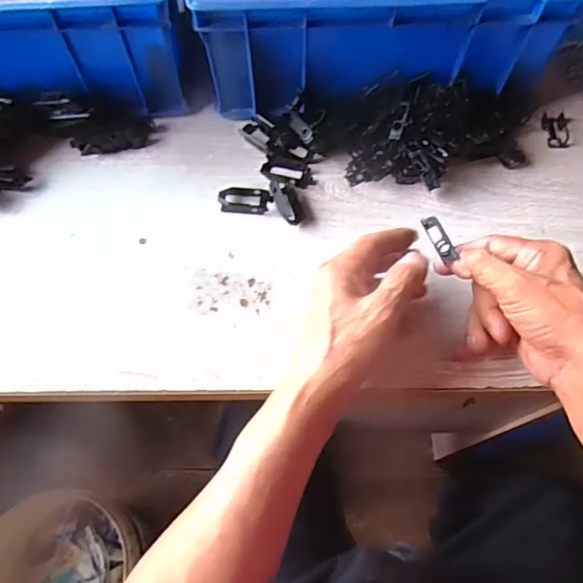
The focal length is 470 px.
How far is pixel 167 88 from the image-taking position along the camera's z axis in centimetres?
46.4

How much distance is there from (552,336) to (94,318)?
348 mm

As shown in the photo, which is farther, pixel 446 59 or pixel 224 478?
pixel 446 59

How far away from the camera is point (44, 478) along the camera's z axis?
125.8 cm

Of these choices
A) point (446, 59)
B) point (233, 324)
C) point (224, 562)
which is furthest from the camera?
point (446, 59)

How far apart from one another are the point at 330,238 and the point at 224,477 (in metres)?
0.223

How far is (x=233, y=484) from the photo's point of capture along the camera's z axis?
0.302 m

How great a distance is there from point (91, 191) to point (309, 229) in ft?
0.699

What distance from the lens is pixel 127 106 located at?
0.455 meters

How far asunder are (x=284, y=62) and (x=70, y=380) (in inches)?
13.08

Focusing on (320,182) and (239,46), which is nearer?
(239,46)

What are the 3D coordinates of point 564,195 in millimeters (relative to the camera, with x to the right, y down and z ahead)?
(260, -92, 451)

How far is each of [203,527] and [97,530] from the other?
0.786m

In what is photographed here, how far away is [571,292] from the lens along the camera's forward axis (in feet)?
1.009

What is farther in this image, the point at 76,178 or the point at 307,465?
the point at 76,178

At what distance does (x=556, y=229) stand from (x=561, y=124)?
0.127 metres

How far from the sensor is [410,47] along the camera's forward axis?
0.449 m

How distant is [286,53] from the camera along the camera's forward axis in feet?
1.397

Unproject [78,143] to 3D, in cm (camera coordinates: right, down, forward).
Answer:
(-20.7, -14.3, 46.0)

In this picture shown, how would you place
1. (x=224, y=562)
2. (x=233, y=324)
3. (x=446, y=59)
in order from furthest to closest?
(x=446, y=59), (x=233, y=324), (x=224, y=562)

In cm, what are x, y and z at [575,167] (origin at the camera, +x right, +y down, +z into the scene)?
(28.0, -12.2, 46.7)

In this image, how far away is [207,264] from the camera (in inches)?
16.62

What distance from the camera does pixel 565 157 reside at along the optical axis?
0.472 meters
